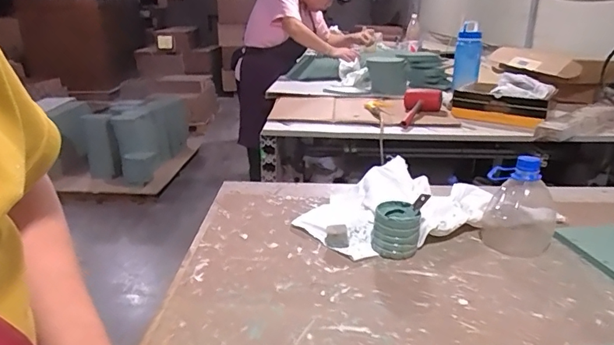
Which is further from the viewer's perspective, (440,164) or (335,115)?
(440,164)

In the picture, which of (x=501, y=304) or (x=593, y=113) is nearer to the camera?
(x=501, y=304)

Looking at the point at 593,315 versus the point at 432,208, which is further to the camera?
the point at 432,208

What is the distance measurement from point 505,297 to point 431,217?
0.160 meters

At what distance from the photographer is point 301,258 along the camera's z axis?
2.181 feet

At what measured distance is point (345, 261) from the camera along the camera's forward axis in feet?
2.141

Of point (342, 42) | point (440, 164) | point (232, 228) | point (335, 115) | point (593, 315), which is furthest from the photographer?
point (342, 42)

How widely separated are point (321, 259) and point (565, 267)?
34.1 centimetres

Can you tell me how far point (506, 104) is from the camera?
1.552 metres

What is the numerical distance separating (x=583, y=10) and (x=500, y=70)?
21.76 inches

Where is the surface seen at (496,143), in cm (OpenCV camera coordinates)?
(61.7, -9.4, 149.7)

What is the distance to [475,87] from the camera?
64.63 inches

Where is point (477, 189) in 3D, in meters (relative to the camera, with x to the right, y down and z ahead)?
(0.297, 0.030, 0.801)

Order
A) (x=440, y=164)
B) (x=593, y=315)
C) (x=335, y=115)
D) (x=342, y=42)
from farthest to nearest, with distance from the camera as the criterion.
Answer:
(x=342, y=42), (x=440, y=164), (x=335, y=115), (x=593, y=315)

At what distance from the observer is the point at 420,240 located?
0.689 meters

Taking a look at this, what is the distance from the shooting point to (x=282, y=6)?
2466 mm

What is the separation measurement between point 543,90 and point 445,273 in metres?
1.135

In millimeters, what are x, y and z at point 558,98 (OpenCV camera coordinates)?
(1033, -303, 1891)

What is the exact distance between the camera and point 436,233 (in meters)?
0.698

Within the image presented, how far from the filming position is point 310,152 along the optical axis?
210.2cm

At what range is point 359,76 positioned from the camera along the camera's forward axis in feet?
7.563

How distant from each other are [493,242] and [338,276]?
0.859ft

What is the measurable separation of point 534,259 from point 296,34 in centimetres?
203.6
